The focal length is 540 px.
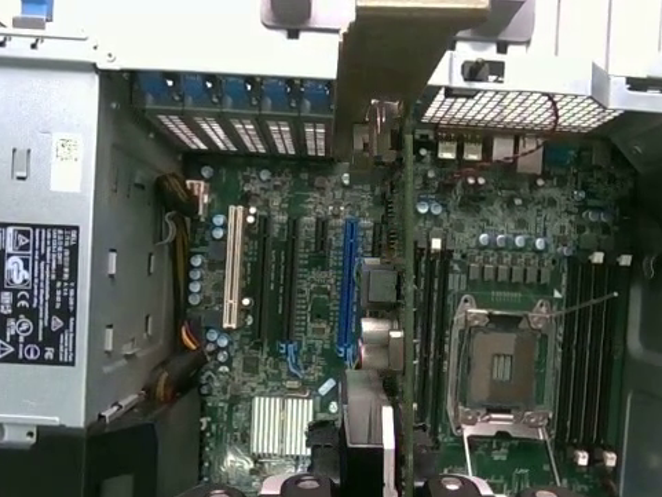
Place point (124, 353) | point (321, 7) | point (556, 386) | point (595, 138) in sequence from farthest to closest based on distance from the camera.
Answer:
1. point (321, 7)
2. point (556, 386)
3. point (595, 138)
4. point (124, 353)

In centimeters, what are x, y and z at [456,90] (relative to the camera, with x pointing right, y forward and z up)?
(5.8, 25.5, 7.3)

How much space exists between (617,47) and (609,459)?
1.016 ft

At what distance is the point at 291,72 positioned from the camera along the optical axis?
247 millimetres

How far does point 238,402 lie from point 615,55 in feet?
1.28

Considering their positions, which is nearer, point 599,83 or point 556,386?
point 599,83

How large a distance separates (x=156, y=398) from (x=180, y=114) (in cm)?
16.5

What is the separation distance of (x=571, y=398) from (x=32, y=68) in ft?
1.28

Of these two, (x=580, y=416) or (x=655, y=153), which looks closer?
(x=655, y=153)

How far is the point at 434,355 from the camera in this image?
1.277 feet

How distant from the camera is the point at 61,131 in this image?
0.25 metres

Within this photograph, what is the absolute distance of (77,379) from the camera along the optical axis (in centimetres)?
24.5

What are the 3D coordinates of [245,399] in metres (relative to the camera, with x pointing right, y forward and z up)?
(-0.062, 0.388, -0.110)

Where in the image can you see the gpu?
(401, 44)

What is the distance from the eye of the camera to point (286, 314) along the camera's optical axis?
38.3 cm

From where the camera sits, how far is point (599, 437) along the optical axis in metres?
0.39

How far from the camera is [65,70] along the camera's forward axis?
25.0 centimetres

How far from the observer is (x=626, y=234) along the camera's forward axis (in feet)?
1.29
